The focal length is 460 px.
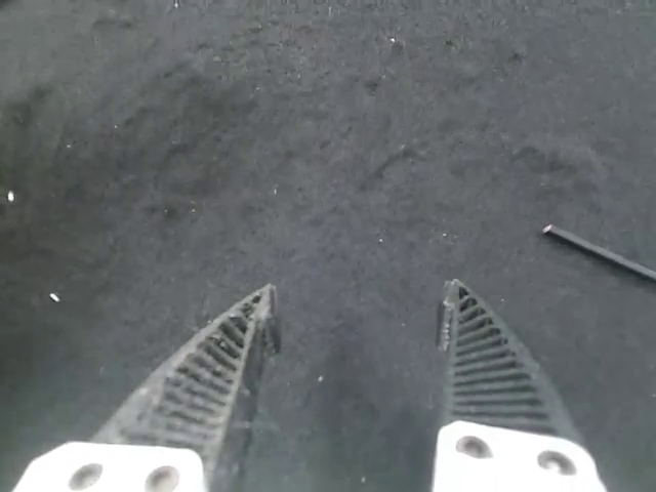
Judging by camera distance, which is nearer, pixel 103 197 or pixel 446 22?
pixel 103 197

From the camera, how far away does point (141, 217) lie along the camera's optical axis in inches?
6.30

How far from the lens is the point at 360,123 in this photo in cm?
18.1

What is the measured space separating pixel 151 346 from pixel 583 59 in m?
0.21

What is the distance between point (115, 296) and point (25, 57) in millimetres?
95

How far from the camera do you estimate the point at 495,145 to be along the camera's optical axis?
0.614ft

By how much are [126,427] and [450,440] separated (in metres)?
0.06

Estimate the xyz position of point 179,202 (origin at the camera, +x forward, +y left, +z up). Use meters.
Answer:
(0.163, 0.050, 0.013)

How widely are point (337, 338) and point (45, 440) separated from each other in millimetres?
93

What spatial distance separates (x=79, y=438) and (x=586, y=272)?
7.23 inches

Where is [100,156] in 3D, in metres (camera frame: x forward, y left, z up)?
(0.164, 0.077, 0.029)

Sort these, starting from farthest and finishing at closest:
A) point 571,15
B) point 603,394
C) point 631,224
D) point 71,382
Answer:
point 571,15, point 631,224, point 603,394, point 71,382

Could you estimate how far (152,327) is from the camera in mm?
151

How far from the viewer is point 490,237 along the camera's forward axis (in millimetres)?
176

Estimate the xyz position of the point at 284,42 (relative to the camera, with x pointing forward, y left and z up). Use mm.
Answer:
(186, 15, 78)

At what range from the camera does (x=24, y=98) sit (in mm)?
165

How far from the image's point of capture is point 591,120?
0.20 metres

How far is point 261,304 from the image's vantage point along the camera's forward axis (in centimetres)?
12.2

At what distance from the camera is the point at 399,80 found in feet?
0.62

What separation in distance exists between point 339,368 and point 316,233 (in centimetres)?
4.8

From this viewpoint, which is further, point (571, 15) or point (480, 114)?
point (571, 15)

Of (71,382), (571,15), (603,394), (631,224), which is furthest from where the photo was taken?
(571,15)

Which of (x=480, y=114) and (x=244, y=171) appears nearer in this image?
(x=244, y=171)
